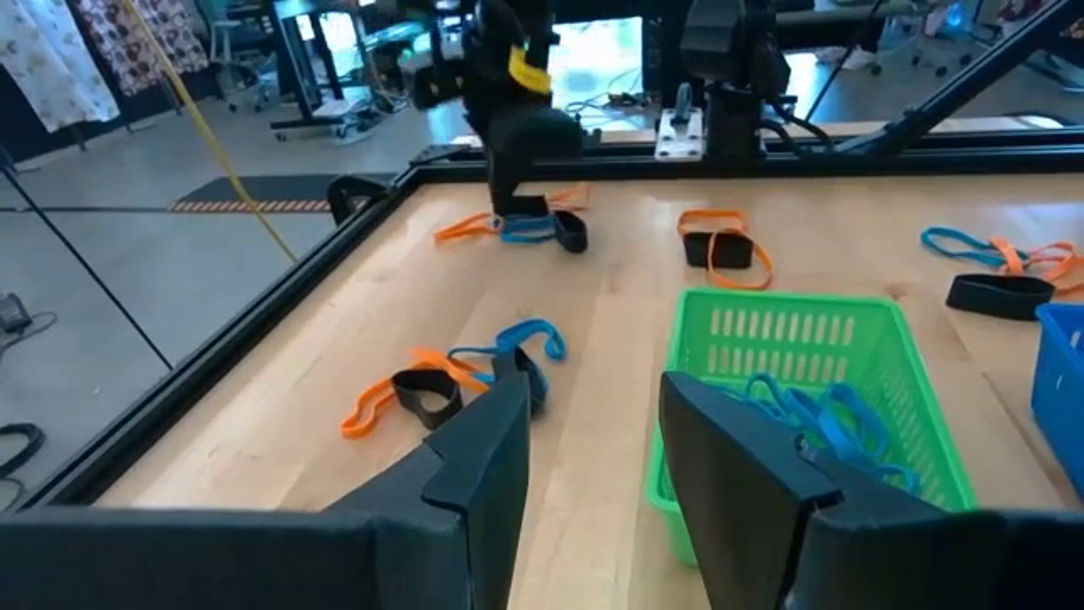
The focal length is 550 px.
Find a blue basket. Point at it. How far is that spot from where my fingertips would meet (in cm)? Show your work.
Where the fingertips would meet: pixel (597, 406), depth: about 11.0 cm
Blue basket: pixel (1059, 370), depth: about 25.3 cm
Forward = object depth - fingertip depth = 25.3 - 11.0 = 14.3 cm
Right of the fingertips: about 22.8 cm
Down from the fingertips: about 0.9 cm
Straight-line distance = sqrt(forward^2 + right^2 + down^2) = sqrt(14.3^2 + 22.8^2 + 0.9^2) = 26.9 cm
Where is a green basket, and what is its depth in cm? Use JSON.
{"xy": [818, 339], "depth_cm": 30.6}
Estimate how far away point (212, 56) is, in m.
4.804
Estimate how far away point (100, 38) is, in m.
4.496
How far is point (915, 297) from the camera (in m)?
0.380
